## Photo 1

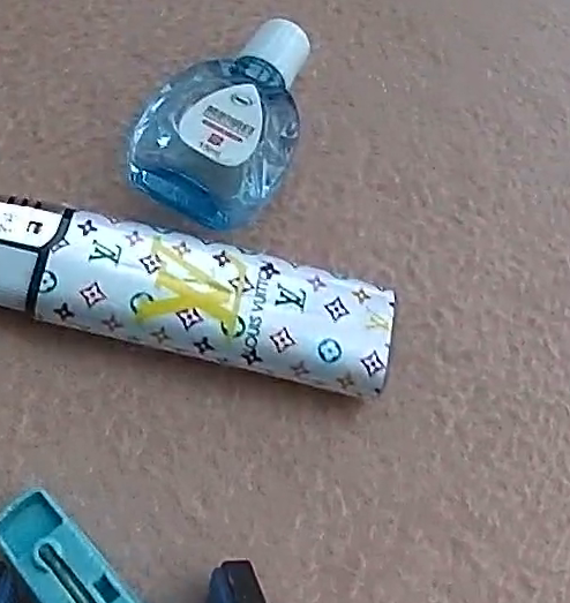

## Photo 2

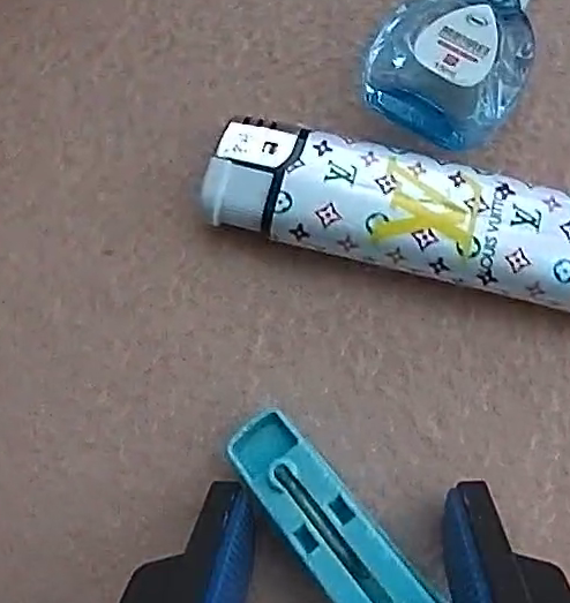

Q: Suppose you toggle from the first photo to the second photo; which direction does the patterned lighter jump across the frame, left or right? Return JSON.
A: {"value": "right"}
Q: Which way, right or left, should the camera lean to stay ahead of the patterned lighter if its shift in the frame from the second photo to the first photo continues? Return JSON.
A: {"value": "left"}
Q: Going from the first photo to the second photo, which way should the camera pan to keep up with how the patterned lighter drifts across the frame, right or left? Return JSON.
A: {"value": "right"}
